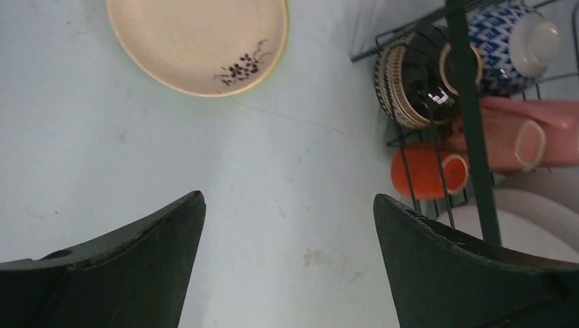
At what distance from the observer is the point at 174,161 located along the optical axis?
27.8 centimetres

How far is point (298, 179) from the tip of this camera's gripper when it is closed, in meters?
0.171

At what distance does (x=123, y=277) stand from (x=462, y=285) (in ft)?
0.288

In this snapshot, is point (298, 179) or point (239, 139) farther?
point (298, 179)

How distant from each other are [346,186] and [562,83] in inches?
15.67

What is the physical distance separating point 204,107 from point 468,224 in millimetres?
291

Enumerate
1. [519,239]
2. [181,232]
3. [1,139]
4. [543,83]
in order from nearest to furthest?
[181,232] → [1,139] → [519,239] → [543,83]

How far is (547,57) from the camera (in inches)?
12.76

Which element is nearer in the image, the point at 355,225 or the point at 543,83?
the point at 355,225

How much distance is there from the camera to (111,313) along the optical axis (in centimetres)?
7.4

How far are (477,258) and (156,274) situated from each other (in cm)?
9.4

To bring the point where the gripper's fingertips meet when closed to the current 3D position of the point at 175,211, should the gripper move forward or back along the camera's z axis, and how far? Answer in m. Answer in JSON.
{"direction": "back", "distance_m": 0.035}

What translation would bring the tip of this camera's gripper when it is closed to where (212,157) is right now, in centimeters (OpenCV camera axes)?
(-7.5, -2.5, 14.0)

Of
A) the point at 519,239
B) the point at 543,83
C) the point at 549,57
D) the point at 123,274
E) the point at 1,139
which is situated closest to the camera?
the point at 123,274

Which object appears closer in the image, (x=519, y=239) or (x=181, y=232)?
(x=181, y=232)

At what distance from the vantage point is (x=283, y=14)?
0.928 feet

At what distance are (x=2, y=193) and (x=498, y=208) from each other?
442 mm

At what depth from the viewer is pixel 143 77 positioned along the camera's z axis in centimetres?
26.4

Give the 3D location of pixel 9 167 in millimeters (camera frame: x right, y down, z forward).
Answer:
(-230, 2, 237)

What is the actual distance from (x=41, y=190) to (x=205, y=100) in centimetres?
15.8

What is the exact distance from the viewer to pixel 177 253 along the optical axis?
0.374 ft

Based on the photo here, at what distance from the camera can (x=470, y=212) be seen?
300 mm

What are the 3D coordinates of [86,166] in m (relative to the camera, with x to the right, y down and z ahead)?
(-0.180, 0.001, 0.255)

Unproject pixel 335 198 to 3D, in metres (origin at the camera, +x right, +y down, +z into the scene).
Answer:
(0.050, 0.039, 0.337)

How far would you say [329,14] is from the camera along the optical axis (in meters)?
0.318

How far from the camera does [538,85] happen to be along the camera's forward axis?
425 mm

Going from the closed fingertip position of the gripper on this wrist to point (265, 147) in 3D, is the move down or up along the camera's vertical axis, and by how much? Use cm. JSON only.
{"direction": "up", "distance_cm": 3.6}
